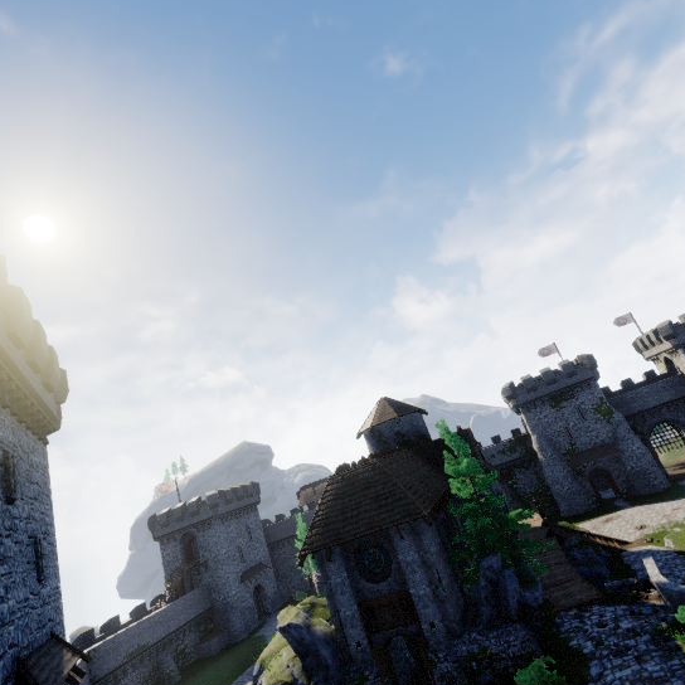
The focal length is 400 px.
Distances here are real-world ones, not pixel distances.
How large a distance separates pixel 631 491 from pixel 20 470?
57.6 m

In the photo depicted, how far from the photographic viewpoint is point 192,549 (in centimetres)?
5547

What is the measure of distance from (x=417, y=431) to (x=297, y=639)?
17111mm

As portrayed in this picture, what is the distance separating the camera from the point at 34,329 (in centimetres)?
1647

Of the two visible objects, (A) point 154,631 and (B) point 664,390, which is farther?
(B) point 664,390

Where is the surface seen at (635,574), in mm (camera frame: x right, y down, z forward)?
(17308, 13710, 23391)

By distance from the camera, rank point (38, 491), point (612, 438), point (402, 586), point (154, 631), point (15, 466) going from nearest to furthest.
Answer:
point (15, 466) → point (38, 491) → point (402, 586) → point (154, 631) → point (612, 438)

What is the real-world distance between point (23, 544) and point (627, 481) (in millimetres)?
56823

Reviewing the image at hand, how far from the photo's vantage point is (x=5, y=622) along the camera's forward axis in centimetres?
1111

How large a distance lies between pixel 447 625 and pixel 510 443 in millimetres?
40925

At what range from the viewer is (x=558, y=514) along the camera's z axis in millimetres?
50300

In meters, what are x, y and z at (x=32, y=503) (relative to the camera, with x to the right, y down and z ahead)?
(-11.53, 6.01, 15.45)

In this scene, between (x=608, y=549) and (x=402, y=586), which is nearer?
(x=402, y=586)

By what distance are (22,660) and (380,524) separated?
13.7 meters

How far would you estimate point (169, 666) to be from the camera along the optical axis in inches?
1677

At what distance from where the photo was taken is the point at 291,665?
790 inches

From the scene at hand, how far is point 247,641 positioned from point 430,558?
3879 centimetres

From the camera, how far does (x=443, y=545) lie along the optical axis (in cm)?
2183

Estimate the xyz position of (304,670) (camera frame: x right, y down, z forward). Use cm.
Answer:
(-181, 1604, 1991)

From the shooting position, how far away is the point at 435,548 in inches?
793

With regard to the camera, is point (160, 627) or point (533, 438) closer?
point (160, 627)

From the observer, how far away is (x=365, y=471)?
22379mm

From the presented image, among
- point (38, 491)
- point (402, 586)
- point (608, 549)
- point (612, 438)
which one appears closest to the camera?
point (38, 491)
